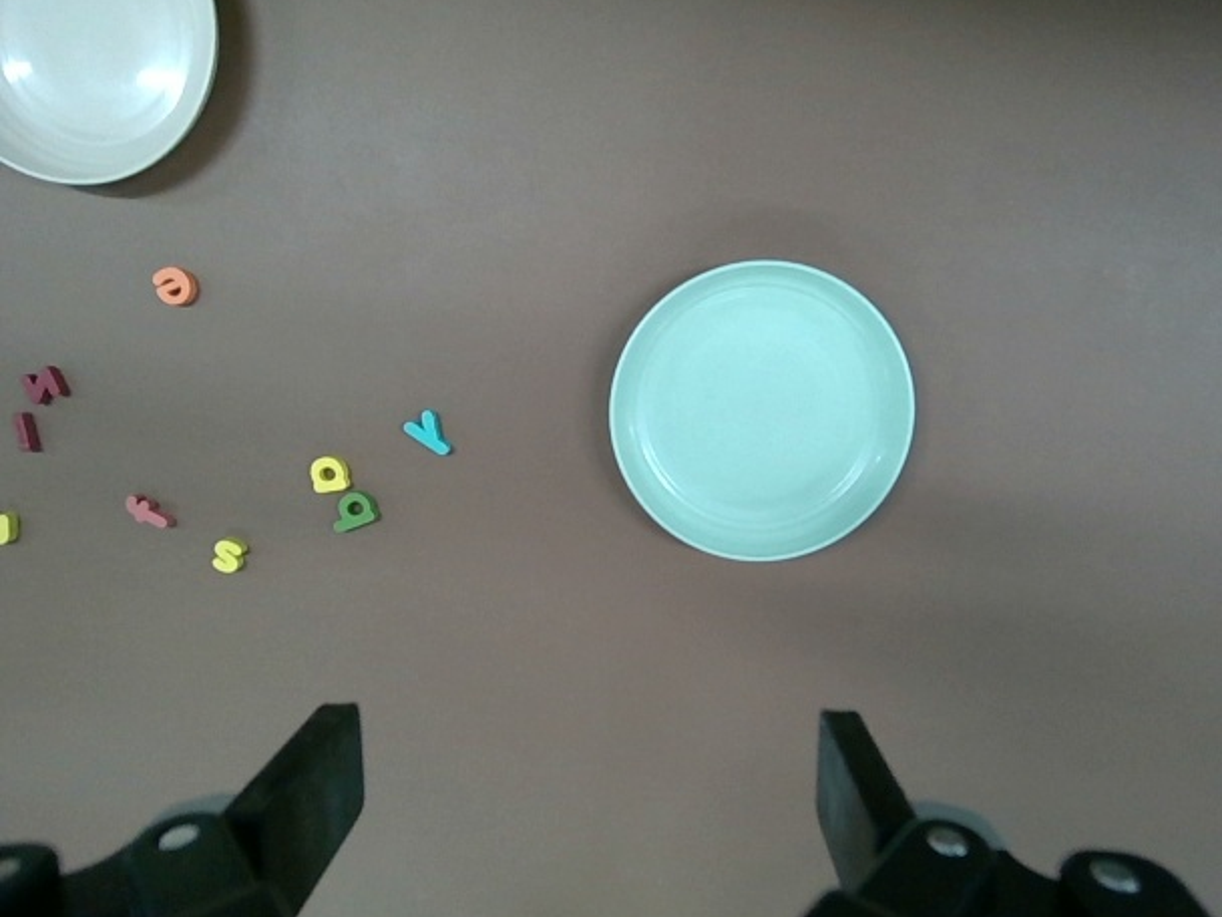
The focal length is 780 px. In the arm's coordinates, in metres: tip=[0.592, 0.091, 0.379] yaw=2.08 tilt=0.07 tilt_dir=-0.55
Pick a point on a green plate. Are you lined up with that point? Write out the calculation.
Green plate: at (760, 415)
Where the gripper would land: (660, 448)
Error right in the image ~ 0.069 m
Error up in the image ~ 0.022 m
Image right, in the arm's axes = (cos(yaw), sin(yaw)) = (cos(2.08), sin(2.08)) = (-0.487, 0.873)
Image up, in the arm's axes = (-sin(yaw), cos(yaw)) = (-0.873, -0.487)
Move = error right * image right + error up * image up = 0.069 * (-0.487, 0.873) + 0.022 * (-0.873, -0.487) = (-0.053, 0.050) m
Goal = tip + move = (0.592, 0.091) + (-0.053, 0.050) = (0.539, 0.141) m
Length of the move = sqrt((-0.053)**2 + 0.050**2) = 0.073 m
Lined up (within 0.02 m)? 0.073 >= 0.02, so no
